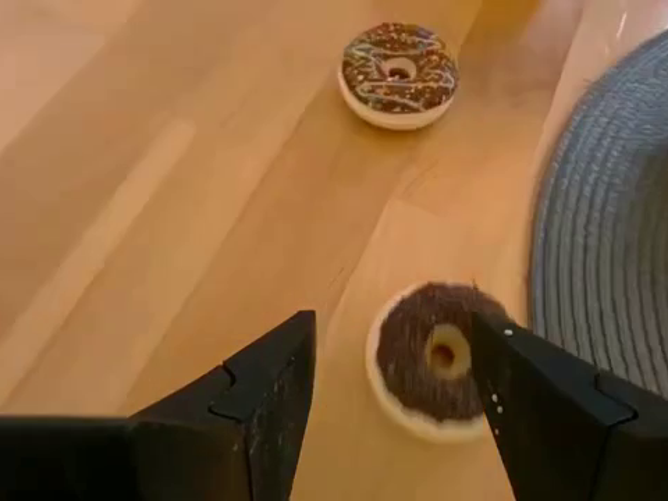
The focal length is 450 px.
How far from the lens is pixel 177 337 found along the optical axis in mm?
154

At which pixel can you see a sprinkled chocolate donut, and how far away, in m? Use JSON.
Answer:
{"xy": [398, 73], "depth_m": 0.187}

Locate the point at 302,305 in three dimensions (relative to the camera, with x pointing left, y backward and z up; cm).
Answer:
(1.1, -16.0, -1.9)

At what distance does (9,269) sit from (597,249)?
0.219 m

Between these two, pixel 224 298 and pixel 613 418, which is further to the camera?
pixel 224 298

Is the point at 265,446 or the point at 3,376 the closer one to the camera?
the point at 265,446

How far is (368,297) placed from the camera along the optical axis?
0.534ft

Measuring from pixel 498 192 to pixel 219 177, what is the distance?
11.3cm

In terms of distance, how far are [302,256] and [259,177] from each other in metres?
0.039

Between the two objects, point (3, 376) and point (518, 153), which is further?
point (518, 153)

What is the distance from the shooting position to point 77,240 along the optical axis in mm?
167

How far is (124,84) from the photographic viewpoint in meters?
0.197

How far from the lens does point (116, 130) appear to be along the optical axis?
0.614 feet

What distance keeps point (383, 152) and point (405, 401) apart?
101 mm

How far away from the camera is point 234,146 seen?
0.612 ft

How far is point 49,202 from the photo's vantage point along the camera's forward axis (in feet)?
0.566

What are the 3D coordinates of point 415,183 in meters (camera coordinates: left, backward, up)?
(-0.033, -0.183, 0.028)

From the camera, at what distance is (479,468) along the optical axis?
14.1cm
